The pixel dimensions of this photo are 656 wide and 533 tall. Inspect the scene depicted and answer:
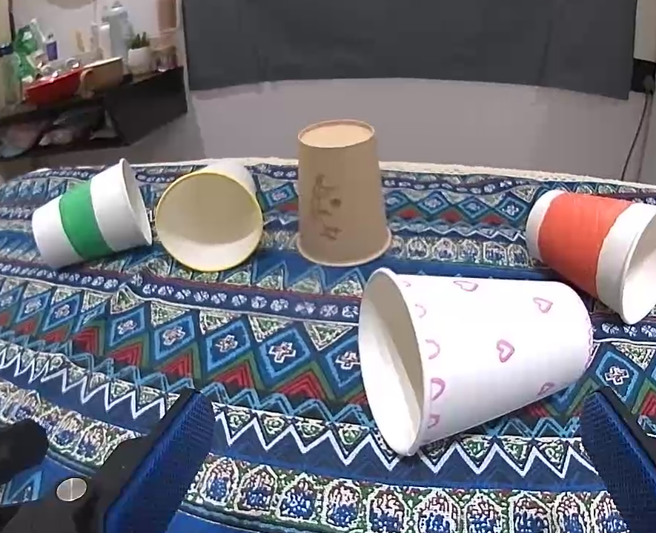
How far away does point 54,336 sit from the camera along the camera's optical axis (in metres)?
0.267

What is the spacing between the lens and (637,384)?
0.641 feet

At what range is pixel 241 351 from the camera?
0.250 m

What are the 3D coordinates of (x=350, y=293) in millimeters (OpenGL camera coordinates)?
(15, -17, -291)

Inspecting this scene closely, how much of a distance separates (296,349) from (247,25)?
3.392 feet

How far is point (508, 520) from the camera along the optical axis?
14.8cm

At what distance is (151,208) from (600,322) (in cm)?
40.8

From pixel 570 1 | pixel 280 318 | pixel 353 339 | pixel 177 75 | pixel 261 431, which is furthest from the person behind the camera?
pixel 177 75

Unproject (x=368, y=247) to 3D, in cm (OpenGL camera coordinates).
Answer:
(2.8, 1.3, -31.7)

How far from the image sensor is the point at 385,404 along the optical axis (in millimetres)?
203

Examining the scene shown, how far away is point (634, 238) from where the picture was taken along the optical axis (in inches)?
8.25

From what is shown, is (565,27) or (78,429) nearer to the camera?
(78,429)

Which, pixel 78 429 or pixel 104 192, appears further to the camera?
pixel 104 192

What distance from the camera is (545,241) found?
10.78 inches

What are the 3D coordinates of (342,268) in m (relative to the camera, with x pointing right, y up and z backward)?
(0.010, -0.002, -0.318)

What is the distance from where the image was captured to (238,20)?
1.025 metres

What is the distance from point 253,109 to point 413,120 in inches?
16.58

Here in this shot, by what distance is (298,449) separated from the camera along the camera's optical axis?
189mm

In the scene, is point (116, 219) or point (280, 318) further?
point (116, 219)

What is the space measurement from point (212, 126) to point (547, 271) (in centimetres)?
109.6

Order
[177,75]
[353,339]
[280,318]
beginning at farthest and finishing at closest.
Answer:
1. [177,75]
2. [280,318]
3. [353,339]

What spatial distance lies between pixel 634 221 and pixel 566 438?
0.131m

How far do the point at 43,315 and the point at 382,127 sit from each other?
963mm
